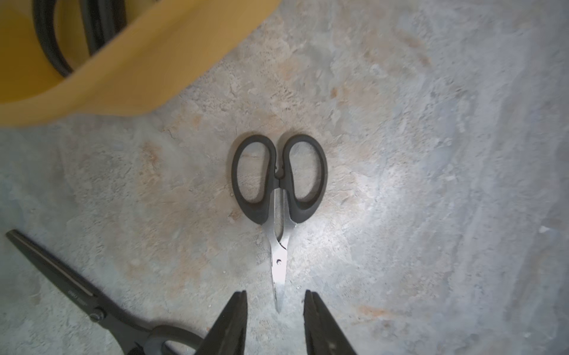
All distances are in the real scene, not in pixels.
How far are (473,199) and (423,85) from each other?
7.7 cm

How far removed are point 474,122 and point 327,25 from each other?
10.2 cm

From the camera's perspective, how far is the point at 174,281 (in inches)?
5.29

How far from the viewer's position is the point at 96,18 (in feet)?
0.313

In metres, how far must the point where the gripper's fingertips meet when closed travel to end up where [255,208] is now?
0.046

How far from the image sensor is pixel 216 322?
0.071m

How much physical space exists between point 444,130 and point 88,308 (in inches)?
9.88

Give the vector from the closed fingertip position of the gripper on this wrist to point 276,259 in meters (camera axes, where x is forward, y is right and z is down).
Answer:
(0.037, -0.002, -0.002)

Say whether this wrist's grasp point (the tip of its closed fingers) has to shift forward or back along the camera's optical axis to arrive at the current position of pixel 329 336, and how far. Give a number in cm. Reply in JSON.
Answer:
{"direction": "back", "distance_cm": 3.2}

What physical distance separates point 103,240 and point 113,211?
2.0 centimetres

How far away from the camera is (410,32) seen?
4.23 inches

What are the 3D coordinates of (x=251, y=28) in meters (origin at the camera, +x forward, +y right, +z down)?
(0.105, -0.015, -0.076)

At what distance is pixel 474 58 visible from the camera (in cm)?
11.1

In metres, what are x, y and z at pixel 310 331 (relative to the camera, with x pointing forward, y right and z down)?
(0.077, 0.012, 0.055)

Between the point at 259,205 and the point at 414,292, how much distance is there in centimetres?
12.5

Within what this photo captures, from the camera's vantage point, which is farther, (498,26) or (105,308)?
(105,308)

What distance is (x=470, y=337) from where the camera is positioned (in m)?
0.151

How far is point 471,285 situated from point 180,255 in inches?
8.01

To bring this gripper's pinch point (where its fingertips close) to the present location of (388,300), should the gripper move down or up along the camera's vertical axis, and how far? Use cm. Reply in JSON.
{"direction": "down", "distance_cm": 2.9}

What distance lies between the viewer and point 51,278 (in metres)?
0.128

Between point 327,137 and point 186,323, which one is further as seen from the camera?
point 186,323

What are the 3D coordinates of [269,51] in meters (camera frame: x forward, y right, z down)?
(0.108, -0.005, -0.067)

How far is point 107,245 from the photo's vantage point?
12.9 cm

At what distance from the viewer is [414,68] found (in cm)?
11.1
